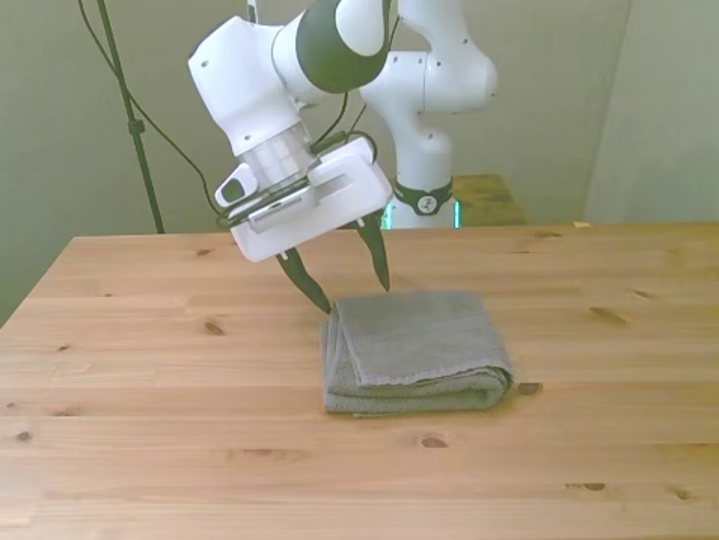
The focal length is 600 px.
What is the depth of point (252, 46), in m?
0.636
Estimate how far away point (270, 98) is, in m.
0.642
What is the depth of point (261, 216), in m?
0.714
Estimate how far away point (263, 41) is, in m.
0.664
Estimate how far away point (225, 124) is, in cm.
65.1
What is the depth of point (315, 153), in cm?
67.4
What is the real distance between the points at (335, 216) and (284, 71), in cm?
16.9
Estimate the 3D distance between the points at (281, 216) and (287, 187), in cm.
4.4
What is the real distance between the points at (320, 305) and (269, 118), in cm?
24.1
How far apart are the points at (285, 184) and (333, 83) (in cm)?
12.3
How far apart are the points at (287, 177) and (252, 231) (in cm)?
9.8
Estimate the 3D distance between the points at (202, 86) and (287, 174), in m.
0.128
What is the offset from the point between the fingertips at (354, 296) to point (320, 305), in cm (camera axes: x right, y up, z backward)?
-4.4, -1.2, -0.5
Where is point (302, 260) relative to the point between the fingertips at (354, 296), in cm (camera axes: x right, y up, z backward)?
-6.6, 4.5, 0.2
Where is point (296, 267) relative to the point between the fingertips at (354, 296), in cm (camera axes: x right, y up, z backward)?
-7.3, 3.6, 1.0
